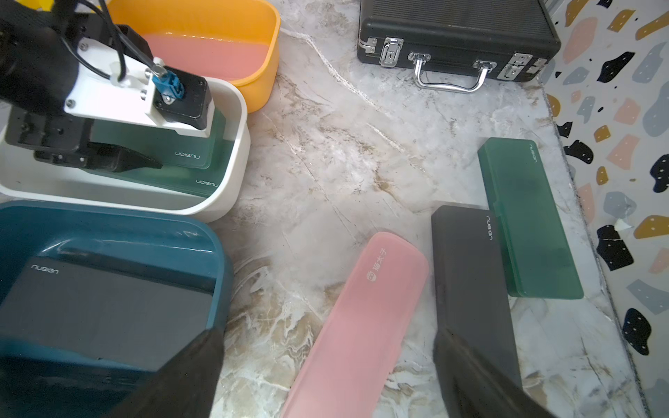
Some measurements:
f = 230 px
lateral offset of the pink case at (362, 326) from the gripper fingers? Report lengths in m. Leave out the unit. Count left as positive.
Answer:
-0.033
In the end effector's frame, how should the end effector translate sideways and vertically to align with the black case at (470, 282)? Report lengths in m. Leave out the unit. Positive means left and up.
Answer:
(-0.154, -0.096)
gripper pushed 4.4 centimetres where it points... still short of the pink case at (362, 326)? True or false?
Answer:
True
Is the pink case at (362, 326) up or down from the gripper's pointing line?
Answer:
down
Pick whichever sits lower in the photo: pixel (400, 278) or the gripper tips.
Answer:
The gripper tips
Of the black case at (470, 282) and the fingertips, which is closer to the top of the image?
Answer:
The black case at (470, 282)
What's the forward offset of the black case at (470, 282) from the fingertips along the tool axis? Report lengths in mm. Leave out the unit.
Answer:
135
